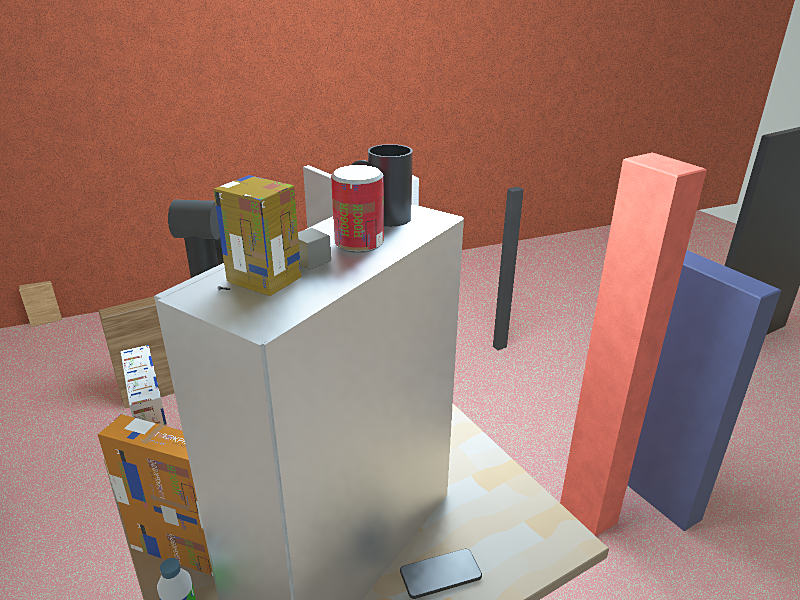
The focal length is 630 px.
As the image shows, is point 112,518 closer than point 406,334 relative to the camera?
No

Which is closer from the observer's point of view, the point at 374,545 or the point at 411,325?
the point at 411,325

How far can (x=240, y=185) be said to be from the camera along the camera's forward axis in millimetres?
785

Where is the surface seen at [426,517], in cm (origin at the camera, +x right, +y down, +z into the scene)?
(5.4, 44.2, 128.1)

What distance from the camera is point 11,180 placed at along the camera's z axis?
3.227 meters

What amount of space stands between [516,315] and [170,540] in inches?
110.03

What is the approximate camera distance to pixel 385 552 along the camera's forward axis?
45.56 inches

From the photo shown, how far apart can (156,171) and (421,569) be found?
2.937m

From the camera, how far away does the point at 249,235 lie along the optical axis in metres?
0.775

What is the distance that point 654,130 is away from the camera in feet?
15.233

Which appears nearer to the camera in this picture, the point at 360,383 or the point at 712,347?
the point at 360,383

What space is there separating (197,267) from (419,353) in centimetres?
43.2

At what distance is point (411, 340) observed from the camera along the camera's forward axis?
3.292ft

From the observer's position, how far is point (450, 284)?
1.065 meters

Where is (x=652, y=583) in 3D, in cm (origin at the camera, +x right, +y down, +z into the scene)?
(86.2, 96.7, 215.3)

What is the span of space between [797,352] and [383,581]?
10.201 feet

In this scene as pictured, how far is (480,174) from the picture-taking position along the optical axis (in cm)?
425.8
